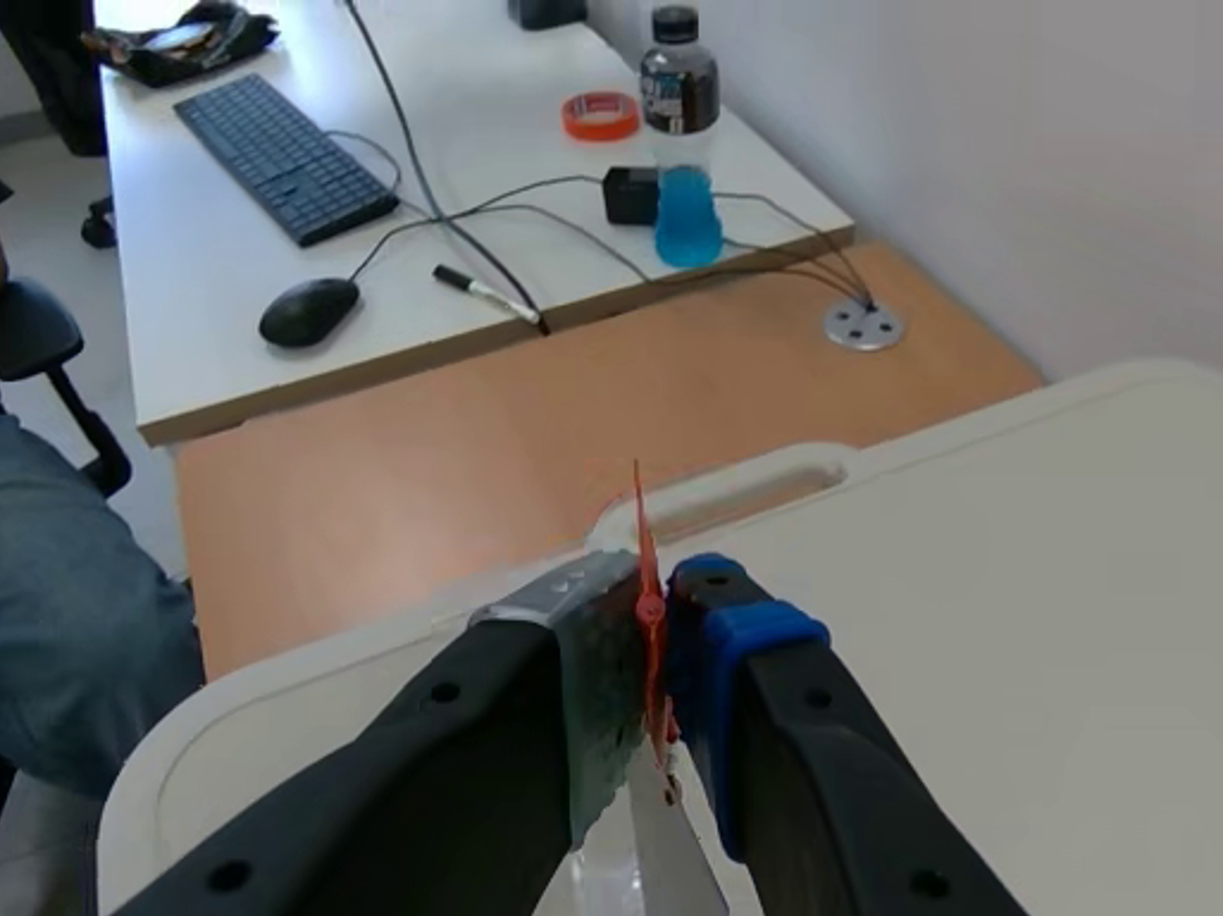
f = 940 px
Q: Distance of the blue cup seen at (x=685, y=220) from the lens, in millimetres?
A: about 919 millimetres
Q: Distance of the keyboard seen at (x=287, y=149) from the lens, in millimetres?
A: about 1068 millimetres
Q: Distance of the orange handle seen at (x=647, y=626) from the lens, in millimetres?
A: about 125 millimetres
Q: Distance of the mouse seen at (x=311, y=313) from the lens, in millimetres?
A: about 849 millimetres
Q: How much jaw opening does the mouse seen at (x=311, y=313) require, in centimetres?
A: about 5.5 centimetres
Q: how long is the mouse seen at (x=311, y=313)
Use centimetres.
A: about 9.0 centimetres
